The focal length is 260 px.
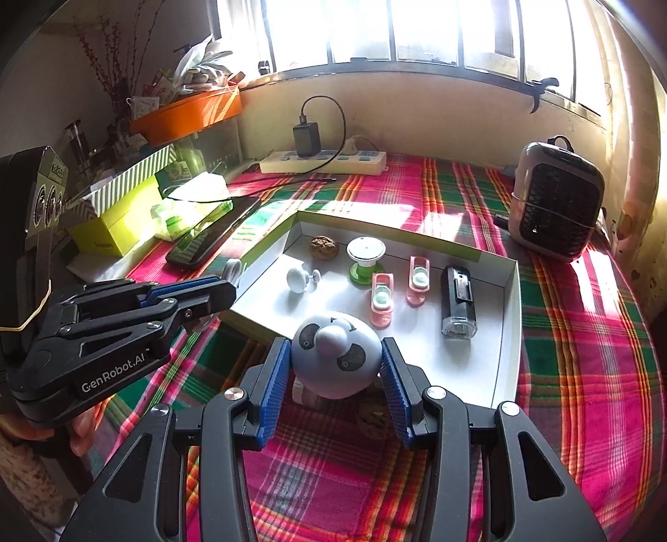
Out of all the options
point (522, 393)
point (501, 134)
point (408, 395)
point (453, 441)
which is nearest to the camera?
point (453, 441)

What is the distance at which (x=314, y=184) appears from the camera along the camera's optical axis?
421mm

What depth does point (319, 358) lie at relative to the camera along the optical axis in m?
0.108

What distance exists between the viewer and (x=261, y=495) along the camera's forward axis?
116 millimetres

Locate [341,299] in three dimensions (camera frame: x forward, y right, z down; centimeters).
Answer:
(22.8, 0.9, 1.8)

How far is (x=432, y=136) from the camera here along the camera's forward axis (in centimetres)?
45.4

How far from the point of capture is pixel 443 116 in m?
0.415

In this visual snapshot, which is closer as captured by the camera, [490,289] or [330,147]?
[490,289]

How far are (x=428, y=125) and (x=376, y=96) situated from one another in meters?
0.125

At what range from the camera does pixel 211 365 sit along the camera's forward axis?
192 millimetres

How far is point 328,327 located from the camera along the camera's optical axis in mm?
111

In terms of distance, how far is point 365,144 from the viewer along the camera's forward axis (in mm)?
498

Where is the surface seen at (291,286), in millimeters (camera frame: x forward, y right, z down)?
(234, -37, 6)

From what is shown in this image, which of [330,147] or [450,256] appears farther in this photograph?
[330,147]

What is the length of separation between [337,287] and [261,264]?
82 mm

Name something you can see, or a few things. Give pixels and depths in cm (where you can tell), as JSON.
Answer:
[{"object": "white knob", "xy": [297, 279], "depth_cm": 22.8}, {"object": "black flashlight", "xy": [457, 300], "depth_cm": 18.5}, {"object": "green-and-white spool", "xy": [365, 259], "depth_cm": 21.5}, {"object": "pale blue panda-faced ball", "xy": [334, 361], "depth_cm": 10.6}, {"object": "small heater", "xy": [557, 200]}, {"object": "walnut", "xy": [323, 248], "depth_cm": 25.0}]

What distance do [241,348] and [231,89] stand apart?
0.551 m

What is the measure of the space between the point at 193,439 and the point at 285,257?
22.9 centimetres
